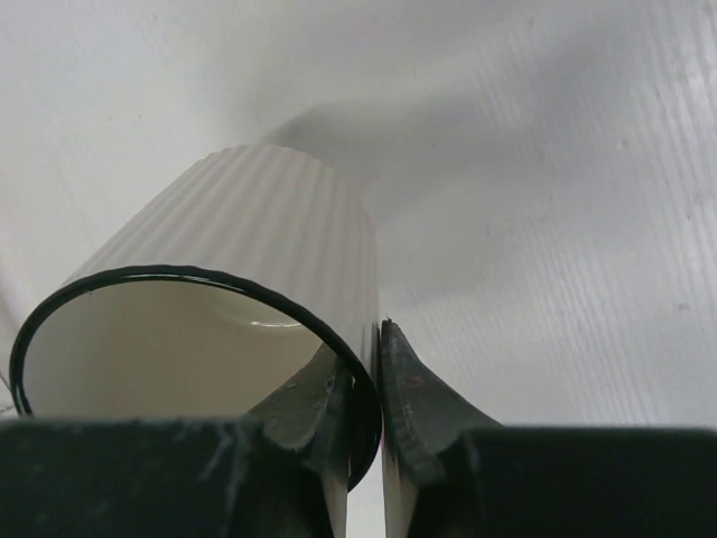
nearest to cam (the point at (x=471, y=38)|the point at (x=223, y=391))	point at (x=223, y=391)
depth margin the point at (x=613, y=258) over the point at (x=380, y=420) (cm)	8.0
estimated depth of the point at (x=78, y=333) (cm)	12.5
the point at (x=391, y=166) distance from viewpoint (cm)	22.0
